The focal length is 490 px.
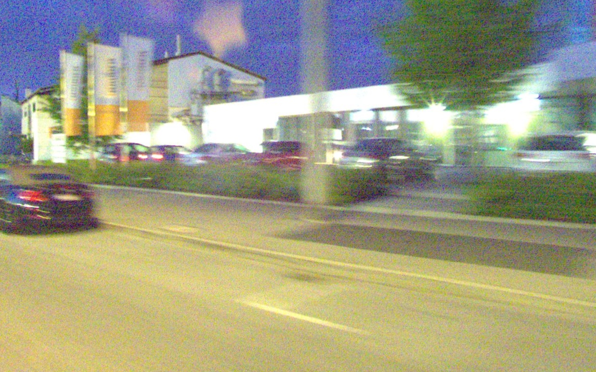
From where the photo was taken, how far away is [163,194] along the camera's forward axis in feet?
52.9

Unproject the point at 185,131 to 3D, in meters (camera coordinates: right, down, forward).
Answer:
(-10.84, -5.05, 45.72)

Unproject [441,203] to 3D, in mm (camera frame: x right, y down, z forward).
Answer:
(3295, 362, 12137)

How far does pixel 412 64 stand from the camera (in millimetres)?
15303

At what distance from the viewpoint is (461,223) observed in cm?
996

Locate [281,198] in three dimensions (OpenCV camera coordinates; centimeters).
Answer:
(-49, 34, 1372)

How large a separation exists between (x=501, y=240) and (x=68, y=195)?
793cm

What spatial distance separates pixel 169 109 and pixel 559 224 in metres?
49.1

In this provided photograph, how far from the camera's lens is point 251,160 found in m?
17.7

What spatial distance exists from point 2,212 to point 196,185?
6817 mm

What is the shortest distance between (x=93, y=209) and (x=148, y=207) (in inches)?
135

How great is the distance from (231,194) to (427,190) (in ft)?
18.0

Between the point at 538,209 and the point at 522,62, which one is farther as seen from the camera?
the point at 522,62

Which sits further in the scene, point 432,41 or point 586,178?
point 432,41

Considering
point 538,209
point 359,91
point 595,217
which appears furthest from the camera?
point 359,91

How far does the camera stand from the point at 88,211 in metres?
9.70

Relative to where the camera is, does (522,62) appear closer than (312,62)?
No

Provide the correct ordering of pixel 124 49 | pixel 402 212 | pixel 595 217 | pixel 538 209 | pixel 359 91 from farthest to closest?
pixel 359 91
pixel 124 49
pixel 402 212
pixel 538 209
pixel 595 217

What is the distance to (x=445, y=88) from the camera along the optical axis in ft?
47.5

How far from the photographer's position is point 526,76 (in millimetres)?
14611

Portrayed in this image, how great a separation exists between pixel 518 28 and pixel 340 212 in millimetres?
7132

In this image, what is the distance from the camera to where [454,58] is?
1335cm

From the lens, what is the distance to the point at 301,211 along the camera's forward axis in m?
12.0
